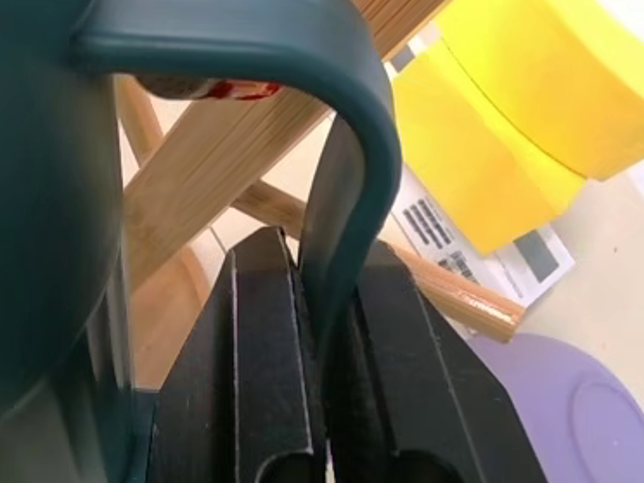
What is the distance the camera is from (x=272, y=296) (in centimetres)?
7.4

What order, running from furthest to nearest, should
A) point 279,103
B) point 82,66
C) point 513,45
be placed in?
point 513,45 > point 279,103 > point 82,66

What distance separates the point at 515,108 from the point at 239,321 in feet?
0.903

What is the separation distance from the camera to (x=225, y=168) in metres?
0.134

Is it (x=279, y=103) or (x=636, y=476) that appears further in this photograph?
(x=636, y=476)

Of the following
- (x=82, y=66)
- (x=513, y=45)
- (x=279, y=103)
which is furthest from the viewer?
(x=513, y=45)

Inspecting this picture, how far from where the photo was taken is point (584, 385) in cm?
32.6

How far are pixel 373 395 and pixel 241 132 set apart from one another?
72mm

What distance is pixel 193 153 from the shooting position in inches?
5.30

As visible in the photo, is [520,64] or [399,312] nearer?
[399,312]

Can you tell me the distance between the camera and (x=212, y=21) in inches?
2.33

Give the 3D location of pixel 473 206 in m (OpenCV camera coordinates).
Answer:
(0.072, -0.017, 0.344)

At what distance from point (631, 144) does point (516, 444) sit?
29.8 cm

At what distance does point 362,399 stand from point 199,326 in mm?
19

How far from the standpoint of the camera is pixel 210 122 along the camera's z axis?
12.7 centimetres

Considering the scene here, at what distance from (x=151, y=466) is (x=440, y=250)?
31.5 centimetres

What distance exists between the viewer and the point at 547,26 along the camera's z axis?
11.49 inches

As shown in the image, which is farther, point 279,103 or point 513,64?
point 513,64

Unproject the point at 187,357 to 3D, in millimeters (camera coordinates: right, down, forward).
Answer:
(-14, 12, 69)

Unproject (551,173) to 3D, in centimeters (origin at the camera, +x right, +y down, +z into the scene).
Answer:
(10.5, -3.2, 33.2)

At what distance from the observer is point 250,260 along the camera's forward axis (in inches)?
3.19

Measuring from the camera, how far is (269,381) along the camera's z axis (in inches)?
2.55
